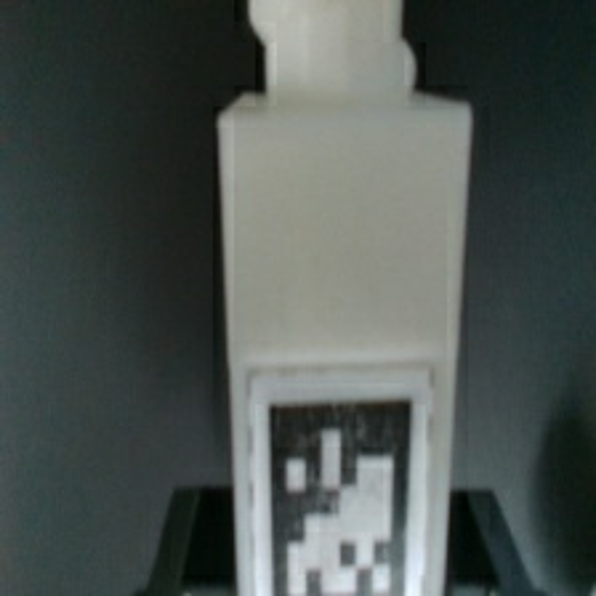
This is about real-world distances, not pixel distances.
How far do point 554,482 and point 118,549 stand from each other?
0.14 m

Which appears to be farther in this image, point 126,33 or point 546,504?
point 546,504

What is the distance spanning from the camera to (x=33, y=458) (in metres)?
0.13

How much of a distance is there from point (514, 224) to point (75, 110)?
0.12 metres

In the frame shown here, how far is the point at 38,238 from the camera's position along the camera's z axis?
0.12m

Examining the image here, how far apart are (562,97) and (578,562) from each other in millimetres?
85

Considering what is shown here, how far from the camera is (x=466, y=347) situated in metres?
0.13

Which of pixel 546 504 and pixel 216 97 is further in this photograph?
pixel 546 504

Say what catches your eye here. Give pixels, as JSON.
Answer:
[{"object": "leg", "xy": [333, 294]}]

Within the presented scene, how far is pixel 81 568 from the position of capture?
0.13m

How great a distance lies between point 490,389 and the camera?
13.0 centimetres

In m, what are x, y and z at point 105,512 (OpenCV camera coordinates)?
(-0.060, 0.038, 0.129)

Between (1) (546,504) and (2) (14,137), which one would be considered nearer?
(2) (14,137)

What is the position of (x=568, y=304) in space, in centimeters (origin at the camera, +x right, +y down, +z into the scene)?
(8.0, 0.2, 12.6)

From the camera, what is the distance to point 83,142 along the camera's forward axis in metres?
0.11

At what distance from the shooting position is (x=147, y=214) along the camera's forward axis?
0.12 meters

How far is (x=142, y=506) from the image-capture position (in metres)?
0.13

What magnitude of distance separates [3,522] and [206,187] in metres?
0.09
